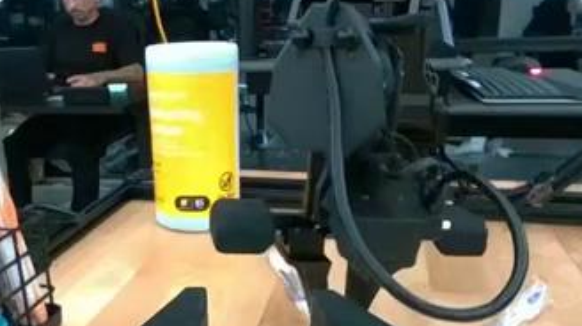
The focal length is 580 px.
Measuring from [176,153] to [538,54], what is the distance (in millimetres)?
3445

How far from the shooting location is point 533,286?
21.70 inches

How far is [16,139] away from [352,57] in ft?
7.68

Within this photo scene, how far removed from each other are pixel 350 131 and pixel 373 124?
0.01 metres

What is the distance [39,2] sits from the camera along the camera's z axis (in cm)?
351.0

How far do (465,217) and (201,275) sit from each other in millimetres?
291

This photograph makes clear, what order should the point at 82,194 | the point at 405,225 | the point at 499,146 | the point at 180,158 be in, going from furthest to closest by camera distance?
the point at 82,194
the point at 499,146
the point at 180,158
the point at 405,225

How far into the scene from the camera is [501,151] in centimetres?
116.1

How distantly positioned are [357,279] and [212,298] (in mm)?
175

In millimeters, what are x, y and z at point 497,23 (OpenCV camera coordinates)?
(1193, -809, 3681)

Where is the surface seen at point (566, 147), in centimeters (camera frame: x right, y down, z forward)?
(50.3, -2.3, 115.4)

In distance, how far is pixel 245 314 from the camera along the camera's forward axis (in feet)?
1.60

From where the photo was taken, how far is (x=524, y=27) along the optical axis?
144.21 inches

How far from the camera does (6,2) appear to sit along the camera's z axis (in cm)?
350.9

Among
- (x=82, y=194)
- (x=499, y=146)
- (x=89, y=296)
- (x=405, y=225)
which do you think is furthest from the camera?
(x=82, y=194)

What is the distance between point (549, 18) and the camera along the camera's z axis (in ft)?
11.94

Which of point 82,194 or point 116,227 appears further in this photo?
point 82,194

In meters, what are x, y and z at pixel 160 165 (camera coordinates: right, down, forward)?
(-0.154, 0.003, 0.662)

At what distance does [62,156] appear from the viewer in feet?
7.62

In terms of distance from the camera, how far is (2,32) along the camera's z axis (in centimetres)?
353.9

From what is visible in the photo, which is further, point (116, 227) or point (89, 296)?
point (116, 227)

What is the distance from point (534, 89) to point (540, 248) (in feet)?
2.26
